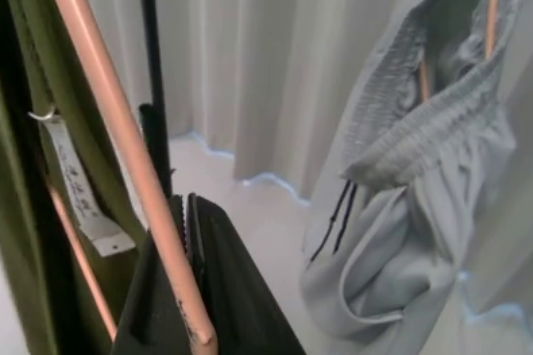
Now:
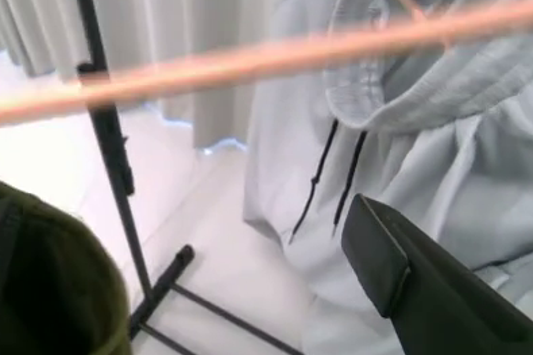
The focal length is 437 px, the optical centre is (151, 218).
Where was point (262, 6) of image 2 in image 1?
[310, 53]
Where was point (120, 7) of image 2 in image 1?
[177, 43]
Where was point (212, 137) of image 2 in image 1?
[252, 169]
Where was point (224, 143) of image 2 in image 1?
[263, 177]
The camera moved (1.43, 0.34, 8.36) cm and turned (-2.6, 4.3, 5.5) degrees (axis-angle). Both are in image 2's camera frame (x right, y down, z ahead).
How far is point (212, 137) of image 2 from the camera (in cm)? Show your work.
Match in image 1: (252, 169)
Lens distortion: small
Without the rotation = (252, 169) rotated by (2.6, -4.3, -5.5) degrees = (213, 142)
Shift in y = 142 − 137 = 5 px, too small to triangulate
Depth by eye ≈ 156.9 cm
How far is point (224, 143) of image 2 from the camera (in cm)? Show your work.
Match in image 1: (263, 177)
Lens distortion: small
Without the rotation = (263, 177) rotated by (2.6, -4.3, -5.5) degrees = (224, 149)
Shift in y = 149 − 143 = 6 px, too small to triangulate
Depth by eye ≈ 160.3 cm
